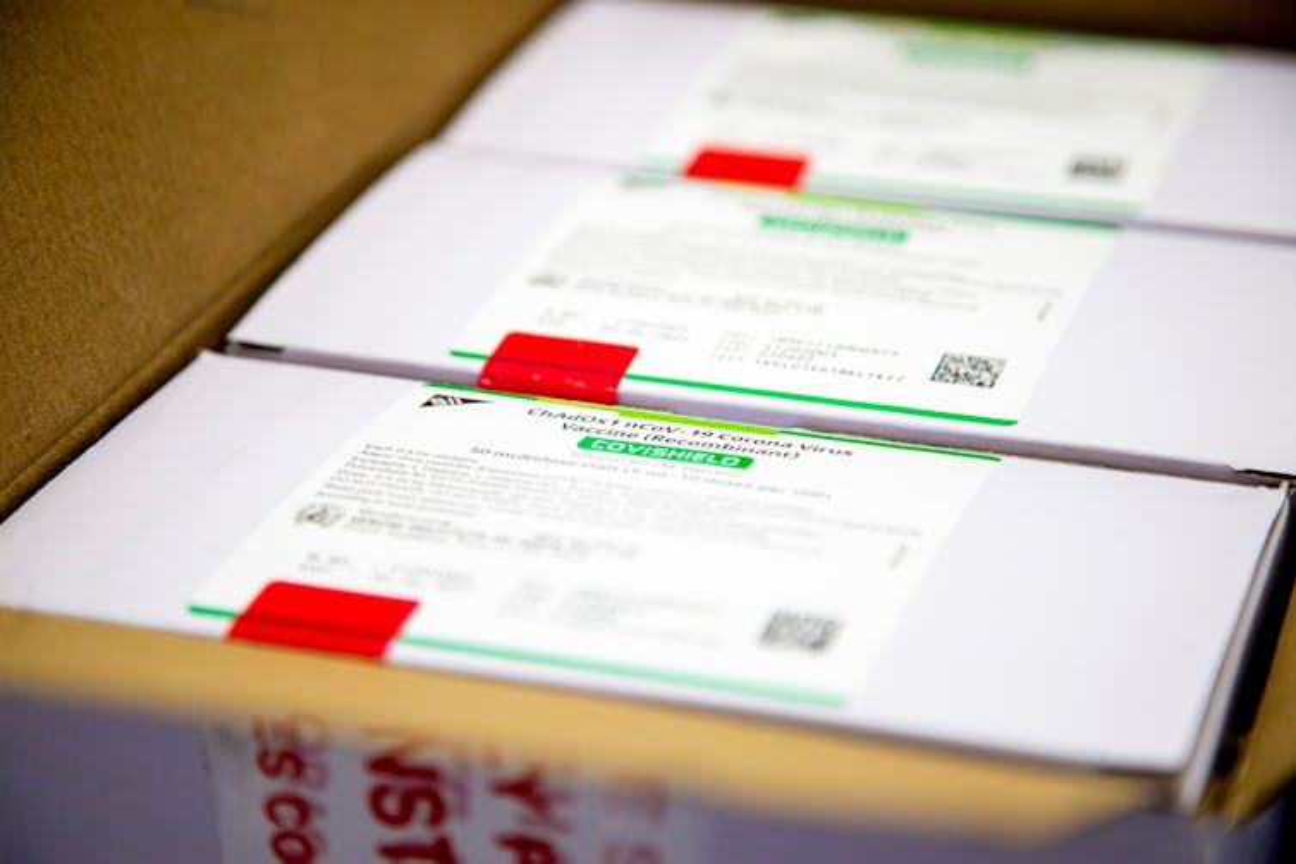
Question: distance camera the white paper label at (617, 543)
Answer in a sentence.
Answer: The depth of the white paper label at (617, 543) is 51.9 cm.

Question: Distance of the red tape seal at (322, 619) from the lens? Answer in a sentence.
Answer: Along the camera's viewing axis, the red tape seal at (322, 619) is 50.2 cm out.

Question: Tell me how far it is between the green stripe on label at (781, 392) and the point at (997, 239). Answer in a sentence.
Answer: Going straight from the green stripe on label at (781, 392) to the point at (997, 239) covers 9.4 cm.

